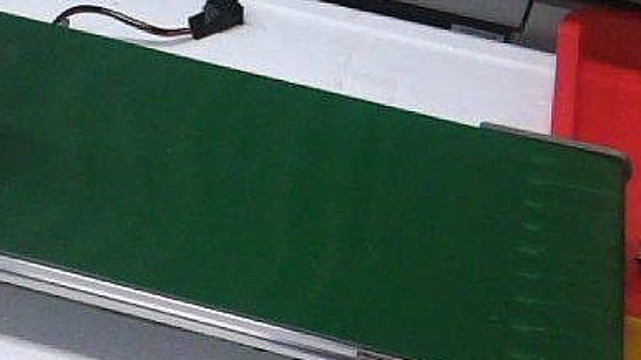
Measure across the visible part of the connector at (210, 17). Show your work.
True span ~ 3.8 cm
Edge pixels: (190, 25), (241, 6)
Apparent span = sqrt((241 - 190)**2 + (25 - 6)**2) = 54 px
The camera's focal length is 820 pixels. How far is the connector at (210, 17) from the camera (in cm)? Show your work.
Distance = focal length * true span / apparent span = 820 * 3.8 / 54 = 57.7 cm
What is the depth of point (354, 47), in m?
0.569
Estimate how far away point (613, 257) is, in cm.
37.8
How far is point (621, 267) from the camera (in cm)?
37.7
